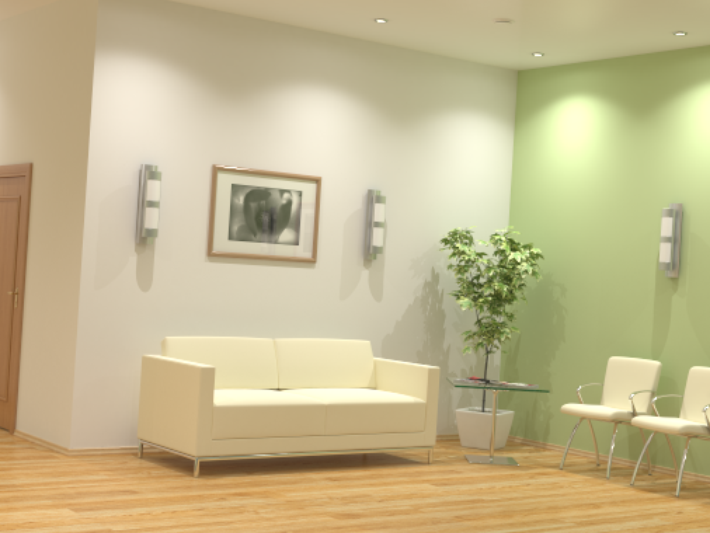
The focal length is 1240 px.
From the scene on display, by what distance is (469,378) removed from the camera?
999 centimetres

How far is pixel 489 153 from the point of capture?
36.5 feet

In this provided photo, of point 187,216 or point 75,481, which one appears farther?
point 187,216

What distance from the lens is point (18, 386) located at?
9.72 m

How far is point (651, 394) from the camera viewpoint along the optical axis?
960 centimetres

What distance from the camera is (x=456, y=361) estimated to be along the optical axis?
1099cm

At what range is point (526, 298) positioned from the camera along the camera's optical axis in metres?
11.1

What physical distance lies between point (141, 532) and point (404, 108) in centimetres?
509

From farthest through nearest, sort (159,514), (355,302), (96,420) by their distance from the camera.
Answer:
(355,302) → (96,420) → (159,514)

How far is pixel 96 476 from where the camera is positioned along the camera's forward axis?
8.13 meters

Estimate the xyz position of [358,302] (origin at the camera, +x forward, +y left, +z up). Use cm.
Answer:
(1033, -3, -30)

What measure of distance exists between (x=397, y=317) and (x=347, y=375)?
1.01 metres

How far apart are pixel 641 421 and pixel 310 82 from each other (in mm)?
3704

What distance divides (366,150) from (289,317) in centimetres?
156

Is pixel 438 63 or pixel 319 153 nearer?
pixel 319 153

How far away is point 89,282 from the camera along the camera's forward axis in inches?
351

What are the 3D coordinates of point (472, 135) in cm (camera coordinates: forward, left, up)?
(1101, -104, 116)

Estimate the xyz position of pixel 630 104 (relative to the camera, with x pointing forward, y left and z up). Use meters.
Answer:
(10.19, -2.27, 1.33)

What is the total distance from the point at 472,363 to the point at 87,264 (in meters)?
3.78

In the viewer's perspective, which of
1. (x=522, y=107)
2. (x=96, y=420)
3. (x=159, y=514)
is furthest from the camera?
(x=522, y=107)

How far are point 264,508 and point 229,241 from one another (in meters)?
2.78

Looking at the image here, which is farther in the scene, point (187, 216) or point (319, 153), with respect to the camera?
point (319, 153)

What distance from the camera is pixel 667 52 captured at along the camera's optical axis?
32.5 feet
